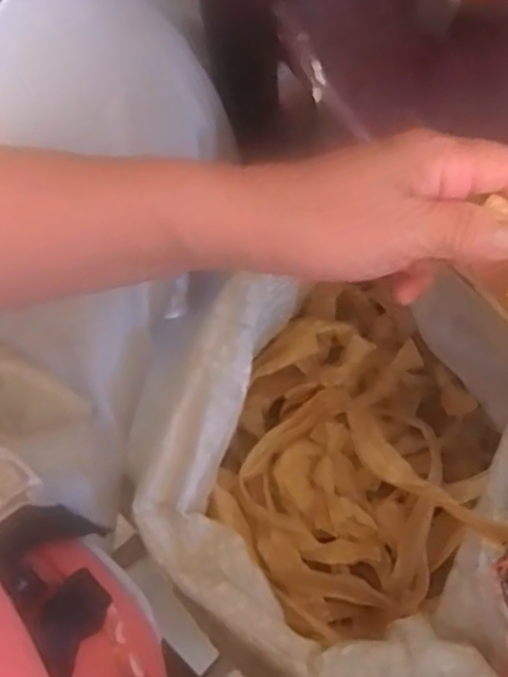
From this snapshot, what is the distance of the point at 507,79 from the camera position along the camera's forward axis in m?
0.39

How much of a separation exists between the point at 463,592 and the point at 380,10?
35.2cm

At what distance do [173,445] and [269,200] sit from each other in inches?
7.42

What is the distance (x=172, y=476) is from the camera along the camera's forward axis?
42.6cm

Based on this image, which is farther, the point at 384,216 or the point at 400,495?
the point at 400,495

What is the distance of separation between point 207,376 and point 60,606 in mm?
168

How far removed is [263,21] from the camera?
18.24 inches

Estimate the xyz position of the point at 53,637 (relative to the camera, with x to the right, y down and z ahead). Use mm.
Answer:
(-78, 119, 295)

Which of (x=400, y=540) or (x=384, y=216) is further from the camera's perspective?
(x=400, y=540)

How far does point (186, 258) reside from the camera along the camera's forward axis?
30.8cm

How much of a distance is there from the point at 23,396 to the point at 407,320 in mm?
311

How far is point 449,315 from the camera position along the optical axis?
1.827 ft

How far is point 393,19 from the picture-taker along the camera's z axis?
15.88 inches

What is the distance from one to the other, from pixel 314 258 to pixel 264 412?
293 millimetres

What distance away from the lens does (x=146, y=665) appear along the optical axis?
0.35 m

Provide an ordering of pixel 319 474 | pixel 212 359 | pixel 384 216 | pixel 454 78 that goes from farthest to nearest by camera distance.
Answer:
pixel 319 474 > pixel 212 359 > pixel 454 78 > pixel 384 216

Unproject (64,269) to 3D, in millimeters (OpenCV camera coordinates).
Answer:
(-78, -28, 316)

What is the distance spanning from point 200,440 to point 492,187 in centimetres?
21.8

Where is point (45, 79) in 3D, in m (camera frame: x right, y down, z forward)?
(-0.113, -0.142, 0.424)

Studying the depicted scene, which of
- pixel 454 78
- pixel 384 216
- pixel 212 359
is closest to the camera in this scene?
pixel 384 216

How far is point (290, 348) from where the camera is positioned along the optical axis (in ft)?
1.82

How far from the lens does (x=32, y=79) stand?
0.42 meters

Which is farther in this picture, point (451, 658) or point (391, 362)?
point (391, 362)
